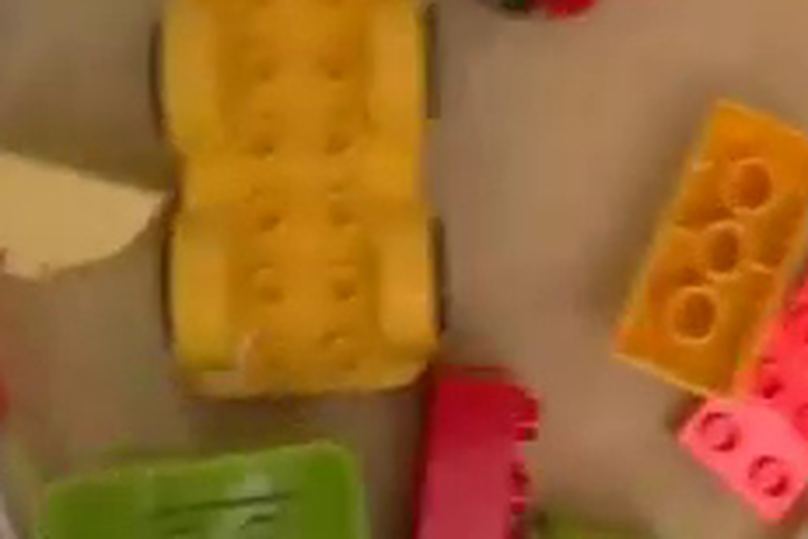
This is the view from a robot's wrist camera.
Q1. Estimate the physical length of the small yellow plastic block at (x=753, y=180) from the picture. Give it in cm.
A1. Somewhere around 6.4 cm.

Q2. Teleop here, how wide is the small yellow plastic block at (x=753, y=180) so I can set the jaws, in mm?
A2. Probably around 31 mm.

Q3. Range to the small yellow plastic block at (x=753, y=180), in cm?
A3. Estimated at 32.1 cm.

